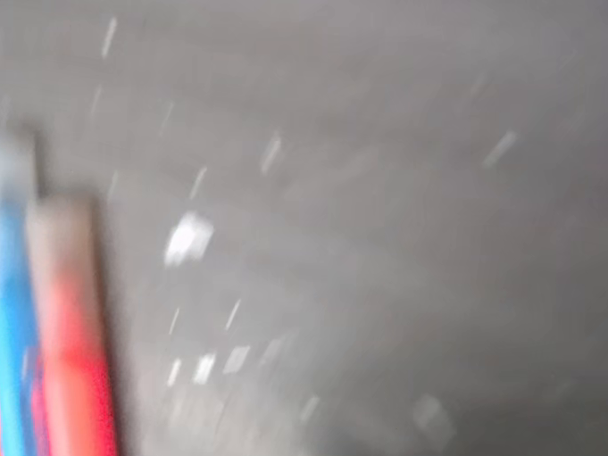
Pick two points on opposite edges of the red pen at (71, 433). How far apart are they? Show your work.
Physical span ≈ 1.6 cm
Edge pixels: (46, 436), (114, 429)
Span in pixels = √((114 - 46)² + (436 - 429)²) = 68 px
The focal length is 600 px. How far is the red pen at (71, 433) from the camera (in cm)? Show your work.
Distance from the camera = focal length × physical span / span in pixels = 600 × 1.6 / 68 = 14.1 cm
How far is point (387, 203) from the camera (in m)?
0.119
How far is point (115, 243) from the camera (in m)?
0.149
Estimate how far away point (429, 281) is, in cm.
11.7
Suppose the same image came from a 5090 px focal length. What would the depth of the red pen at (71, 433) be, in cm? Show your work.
Distance from the camera = focal length × physical span / span in pixels = 5090 × 1.6 / 68 = 119.8 cm
